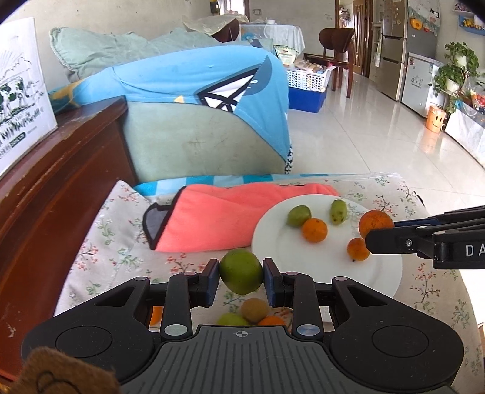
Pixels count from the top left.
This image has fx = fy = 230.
Say which is more distant from the camera: the pink towel or the green fruit near column 241, row 271.
A) the green fruit B) the pink towel
B) the pink towel
the depth at the small orange?
A) 11 in B) 6 in
A) 11 in
Camera-wise, the flowered cloth or the white plate, which is closer?
A) the flowered cloth B) the white plate
B) the white plate
Give me the range from the camera to the brownish fruit near column 254, row 310.
A) 19 in B) 8 in C) 12 in D) 28 in
B) 8 in
